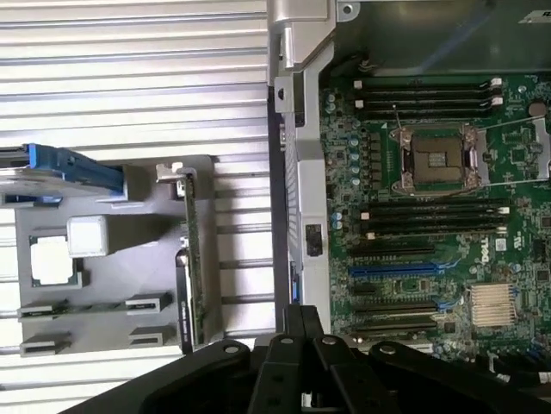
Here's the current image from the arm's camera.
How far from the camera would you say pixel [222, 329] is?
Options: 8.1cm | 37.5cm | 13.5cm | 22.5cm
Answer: 37.5cm
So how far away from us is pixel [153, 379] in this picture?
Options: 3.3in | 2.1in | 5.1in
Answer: 3.3in
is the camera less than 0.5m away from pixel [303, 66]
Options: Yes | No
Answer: Yes
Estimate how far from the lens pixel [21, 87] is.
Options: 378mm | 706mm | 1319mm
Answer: 378mm
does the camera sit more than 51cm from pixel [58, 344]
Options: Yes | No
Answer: No
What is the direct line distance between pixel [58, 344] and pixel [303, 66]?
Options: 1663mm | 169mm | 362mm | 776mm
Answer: 362mm
